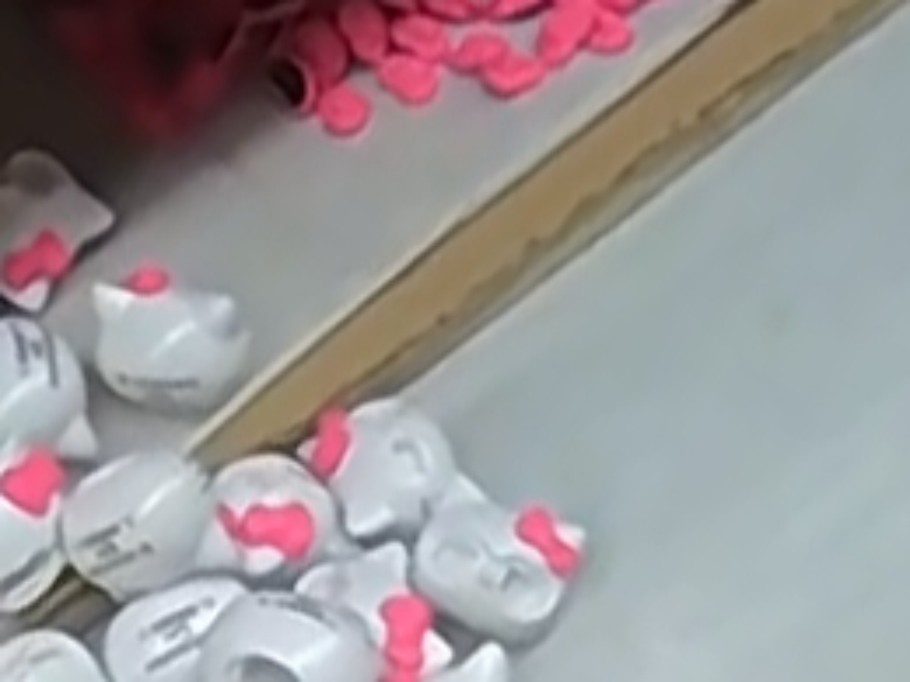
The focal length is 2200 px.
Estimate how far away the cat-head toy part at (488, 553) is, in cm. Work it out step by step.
Edge pixels: (420, 529), (566, 596)
True span ≈ 2.6 cm
Span in pixels = √((566 − 420)² + (596 − 529)²) = 161 px
Depth = focal length × true span ÷ span in pixels = 2200 × 2.6 ÷ 161 = 35.5 cm
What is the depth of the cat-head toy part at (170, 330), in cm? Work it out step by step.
Edge pixels: (94, 338), (250, 338)
True span ≈ 2.6 cm
Span in pixels = 250 − 94 = 156 px
Depth = focal length × true span ÷ span in pixels = 2200 × 2.6 ÷ 156 = 36.7 cm
